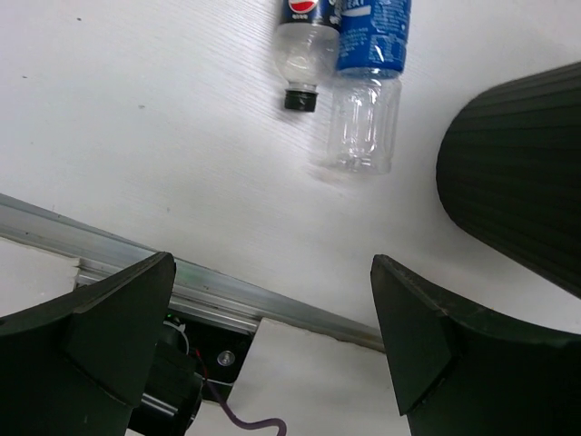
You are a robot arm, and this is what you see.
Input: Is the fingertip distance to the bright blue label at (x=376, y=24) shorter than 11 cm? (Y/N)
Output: N.
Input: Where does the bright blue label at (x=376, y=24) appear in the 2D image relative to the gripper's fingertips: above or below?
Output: Above.
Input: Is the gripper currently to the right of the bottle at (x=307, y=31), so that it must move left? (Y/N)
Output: N.
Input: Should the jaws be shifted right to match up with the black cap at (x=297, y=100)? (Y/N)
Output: Y.
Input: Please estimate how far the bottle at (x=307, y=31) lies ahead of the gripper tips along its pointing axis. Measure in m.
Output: Around 0.234 m.
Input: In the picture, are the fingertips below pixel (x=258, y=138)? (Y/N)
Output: Y.
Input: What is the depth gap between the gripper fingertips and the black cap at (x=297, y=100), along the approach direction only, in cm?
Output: Around 21.3 cm.
